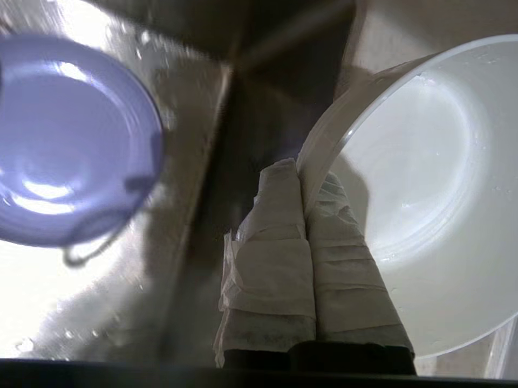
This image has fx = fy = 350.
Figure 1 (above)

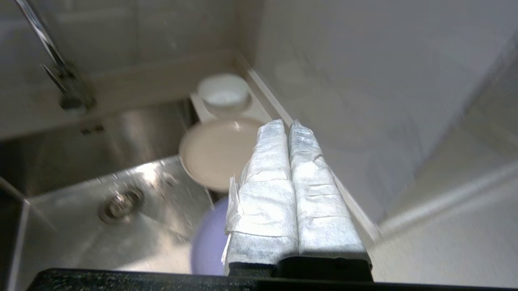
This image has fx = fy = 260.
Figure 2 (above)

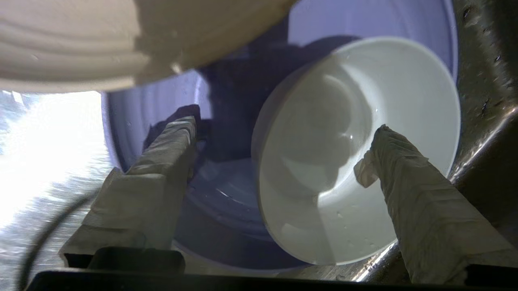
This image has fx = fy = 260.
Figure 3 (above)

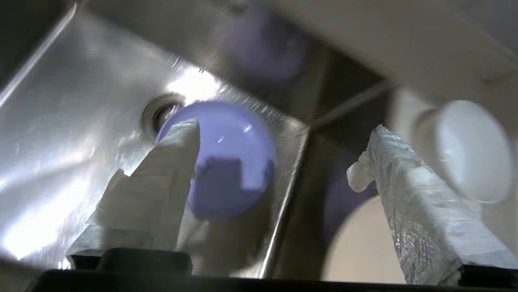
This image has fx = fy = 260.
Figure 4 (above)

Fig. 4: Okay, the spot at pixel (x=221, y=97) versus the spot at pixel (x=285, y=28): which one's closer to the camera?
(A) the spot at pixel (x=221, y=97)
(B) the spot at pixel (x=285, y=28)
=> (B)
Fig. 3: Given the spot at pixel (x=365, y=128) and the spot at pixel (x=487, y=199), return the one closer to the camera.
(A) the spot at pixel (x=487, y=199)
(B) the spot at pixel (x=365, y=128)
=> (B)
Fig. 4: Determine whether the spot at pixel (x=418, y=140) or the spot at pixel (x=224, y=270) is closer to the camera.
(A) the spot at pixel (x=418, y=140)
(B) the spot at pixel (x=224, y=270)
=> (A)
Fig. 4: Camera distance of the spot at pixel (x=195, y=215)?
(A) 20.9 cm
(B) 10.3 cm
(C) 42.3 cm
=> (C)
